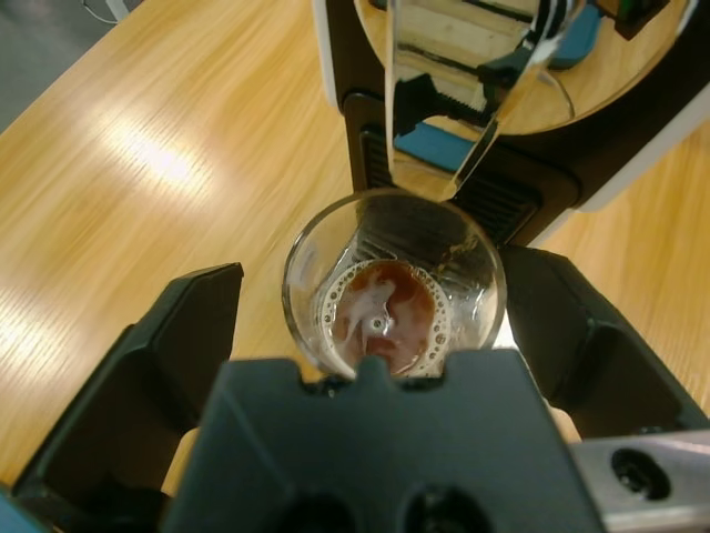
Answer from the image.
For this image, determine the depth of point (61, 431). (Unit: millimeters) about 56 mm
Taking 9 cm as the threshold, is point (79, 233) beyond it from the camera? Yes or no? yes
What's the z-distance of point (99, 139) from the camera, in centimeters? about 26.1 cm
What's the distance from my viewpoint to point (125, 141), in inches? about 10.2 in
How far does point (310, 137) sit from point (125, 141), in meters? about 0.146 m
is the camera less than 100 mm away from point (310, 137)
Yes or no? no
